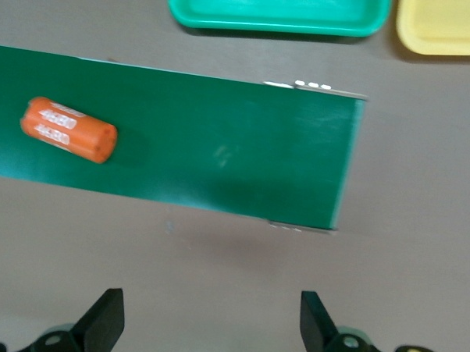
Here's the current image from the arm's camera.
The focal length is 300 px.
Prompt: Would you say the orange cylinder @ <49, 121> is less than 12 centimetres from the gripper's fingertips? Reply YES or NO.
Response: NO

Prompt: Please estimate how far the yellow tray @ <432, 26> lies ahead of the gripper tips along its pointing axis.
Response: Looking down the gripper's axis, the fingertips are behind the yellow tray @ <432, 26> by 22.0 centimetres.

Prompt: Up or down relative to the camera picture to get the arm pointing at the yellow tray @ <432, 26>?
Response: In image space, the end effector points at the yellow tray @ <432, 26> after moving up.

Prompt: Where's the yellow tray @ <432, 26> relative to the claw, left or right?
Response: Measured against the claw, the yellow tray @ <432, 26> lies right.

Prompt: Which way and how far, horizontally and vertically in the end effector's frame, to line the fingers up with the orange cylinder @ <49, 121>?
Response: The sideways and vertical offset from the gripper's axis to the orange cylinder @ <49, 121> is 18.2 centimetres left and 11.2 centimetres up.

